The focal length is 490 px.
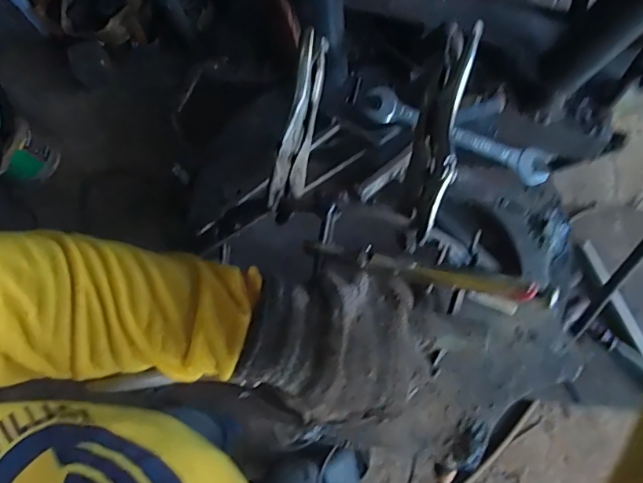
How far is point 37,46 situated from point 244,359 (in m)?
1.71

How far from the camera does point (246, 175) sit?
517 millimetres

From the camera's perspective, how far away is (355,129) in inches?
22.30

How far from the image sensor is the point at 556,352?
45.8cm

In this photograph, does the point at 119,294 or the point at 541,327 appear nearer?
the point at 119,294

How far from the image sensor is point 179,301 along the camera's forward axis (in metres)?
0.30

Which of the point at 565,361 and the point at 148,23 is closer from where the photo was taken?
the point at 565,361

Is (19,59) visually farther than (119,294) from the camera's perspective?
Yes

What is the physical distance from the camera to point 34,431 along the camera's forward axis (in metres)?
0.28

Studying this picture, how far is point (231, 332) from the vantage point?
0.987 ft

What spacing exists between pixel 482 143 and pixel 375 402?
327 mm

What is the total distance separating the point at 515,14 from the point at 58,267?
0.53 metres

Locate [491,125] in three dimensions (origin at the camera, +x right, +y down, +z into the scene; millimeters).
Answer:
(195, -133, 556)

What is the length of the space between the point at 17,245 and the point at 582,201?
795 millimetres

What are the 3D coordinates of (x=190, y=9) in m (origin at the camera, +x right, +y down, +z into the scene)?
(-0.415, -0.734, 1.543)

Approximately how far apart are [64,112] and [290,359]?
4.840ft

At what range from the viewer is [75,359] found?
0.942 feet

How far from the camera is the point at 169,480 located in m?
0.34

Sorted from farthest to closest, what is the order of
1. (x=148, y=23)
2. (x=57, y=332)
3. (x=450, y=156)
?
(x=148, y=23)
(x=450, y=156)
(x=57, y=332)

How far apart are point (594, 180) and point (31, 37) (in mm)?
1808

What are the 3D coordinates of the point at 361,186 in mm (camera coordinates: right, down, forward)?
(43, -58, 511)

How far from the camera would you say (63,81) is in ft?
5.26

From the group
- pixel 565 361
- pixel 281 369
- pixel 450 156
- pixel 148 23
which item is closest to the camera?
pixel 281 369
